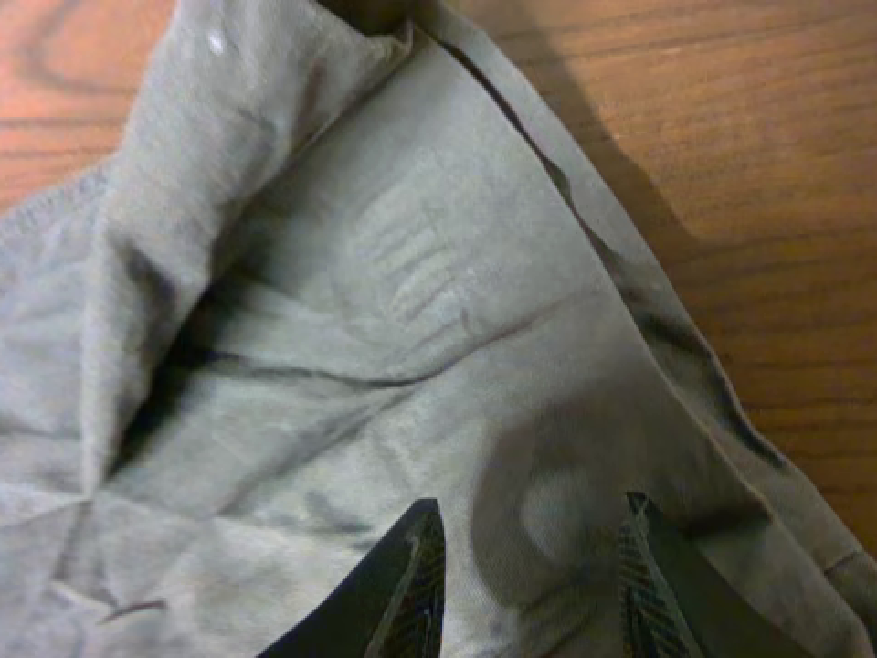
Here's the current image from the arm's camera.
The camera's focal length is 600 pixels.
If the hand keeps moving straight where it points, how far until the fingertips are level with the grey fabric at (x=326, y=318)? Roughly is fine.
4 in
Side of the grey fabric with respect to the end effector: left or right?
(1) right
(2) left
(2)
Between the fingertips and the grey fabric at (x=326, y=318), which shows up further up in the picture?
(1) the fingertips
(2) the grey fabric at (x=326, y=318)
(2)
